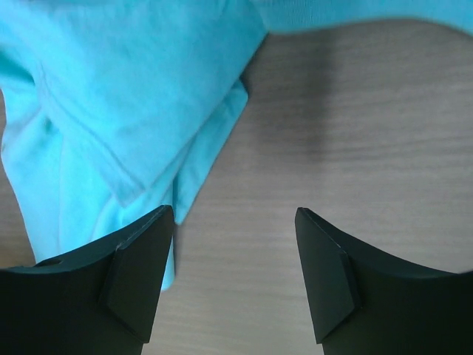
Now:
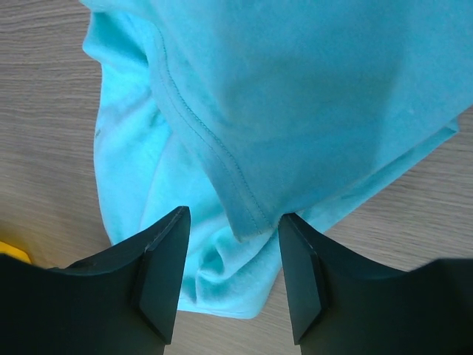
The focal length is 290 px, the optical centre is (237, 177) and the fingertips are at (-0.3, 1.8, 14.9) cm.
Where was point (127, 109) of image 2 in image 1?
[26, 122]
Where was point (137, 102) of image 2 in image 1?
[33, 114]
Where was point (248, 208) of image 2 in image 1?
[128, 183]
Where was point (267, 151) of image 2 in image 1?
[129, 134]
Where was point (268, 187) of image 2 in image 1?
[137, 162]
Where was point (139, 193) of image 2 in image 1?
[52, 194]
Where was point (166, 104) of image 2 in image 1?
[54, 113]
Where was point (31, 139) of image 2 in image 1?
out of view
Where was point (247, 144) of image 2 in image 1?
[114, 132]
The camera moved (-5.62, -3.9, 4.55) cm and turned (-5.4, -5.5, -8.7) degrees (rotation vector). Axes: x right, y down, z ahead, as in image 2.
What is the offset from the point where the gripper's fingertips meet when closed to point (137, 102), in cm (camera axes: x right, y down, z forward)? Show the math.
Same point in image 1: (33, 114)
Lens distortion: small
Without the rotation = (33, 114) rotated by (5.4, 5.5, 8.7) degrees = (80, 62)
Disparity in x = 80 - 137 = -57 px
Pixels from centre = 80 - 237 = -157 px
Depth = (focal length * move right - pixels from centre * move ahead) / disparity = (290 * (-5.62) - (-157) * 4.55) / (-57) = (-1629.8 - (-714.35)) / (-57) = -915.45 / (-57) = 16.1 cm
Right of the camera = (x - centre x) * depth / focal length = (137 - 237) * 16.1 / 290 = -5.6 cm
Down from the camera = (y - centre y) * depth / focal length = (102 - 177) * 16.1 / 290 = -4.2 cm
From the fingertips = (right, down, depth) - fingertips = (-5.6, -4.2, 16.1) - (-0.3, 1.8, 14.9) = (-5.3, -6.0, 1.2) cm
Between the fingers? no
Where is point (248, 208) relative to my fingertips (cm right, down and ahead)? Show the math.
Same point in image 1: (128, 183)
Lens distortion: small
Without the rotation = (128, 183) rotated by (5.4, 5.5, 8.7) degrees = (161, 142)
Disparity in x = 161 - 248 = -87 px
Pixels from centre = 161 - 237 = -76 px
Depth = (focal length * move right - pixels from centre * move ahead) / disparity = (290 * (-5.62) - (-76) * 4.55) / (-87) = (-1629.8 - (-345.8)) / (-87) = -1284 / (-87) = 14.8 cm
Right of the camera = (x - centre x) * depth / focal length = (248 - 237) * 14.8 / 290 = 0.6 cm
Down from the camera = (y - centre y) * depth / focal length = (208 - 177) * 14.8 / 290 = 1.6 cm
From the fingertips = (right, down, depth) - fingertips = (0.6, 1.6, 14.8) - (-0.3, 1.8, 14.9) = (0.9, -0.2, -0.1) cm
Between the fingers? yes
